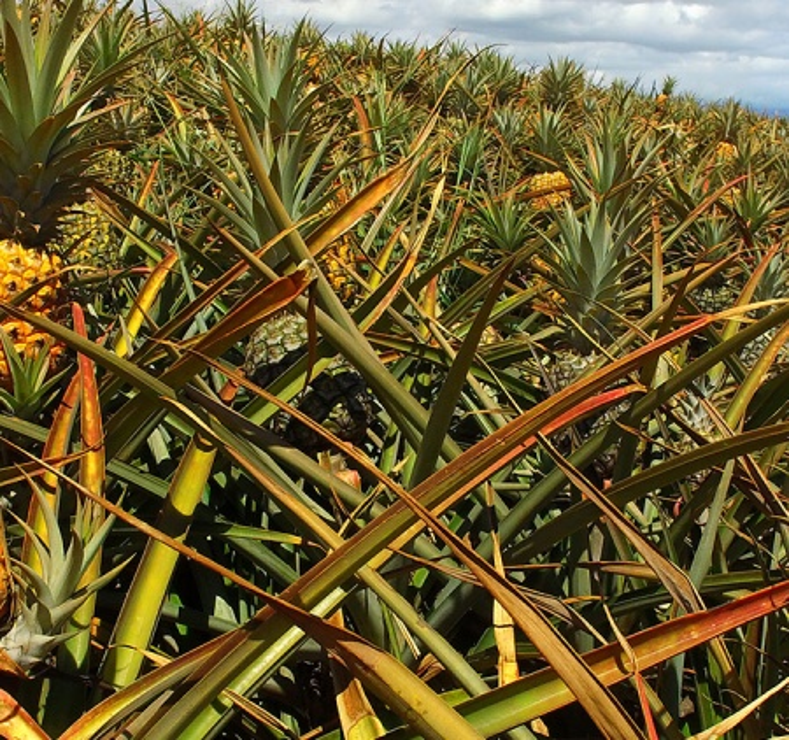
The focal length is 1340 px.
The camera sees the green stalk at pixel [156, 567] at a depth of 1.32 m.
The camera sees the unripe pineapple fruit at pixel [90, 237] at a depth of 1.91 m.
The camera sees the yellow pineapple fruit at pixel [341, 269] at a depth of 1.98 m.
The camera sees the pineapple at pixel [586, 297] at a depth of 1.81 m.
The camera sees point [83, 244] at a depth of 1.96 m.
